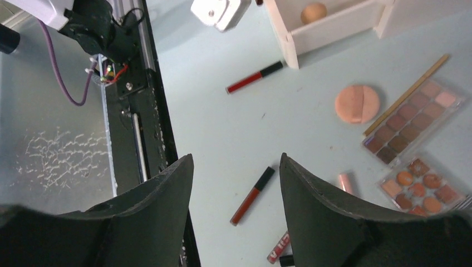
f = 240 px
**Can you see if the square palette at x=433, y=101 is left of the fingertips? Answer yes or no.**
No.

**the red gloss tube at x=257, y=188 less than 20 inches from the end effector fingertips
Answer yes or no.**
Yes.

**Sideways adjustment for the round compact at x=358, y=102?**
Approximately 6.8 inches right.

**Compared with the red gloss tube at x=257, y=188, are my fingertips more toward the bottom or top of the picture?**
The fingertips are nearer the top of the picture than the red gloss tube at x=257, y=188.

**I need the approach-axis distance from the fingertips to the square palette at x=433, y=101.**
About 6.0 inches, forward only.

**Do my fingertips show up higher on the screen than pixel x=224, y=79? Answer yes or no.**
No.

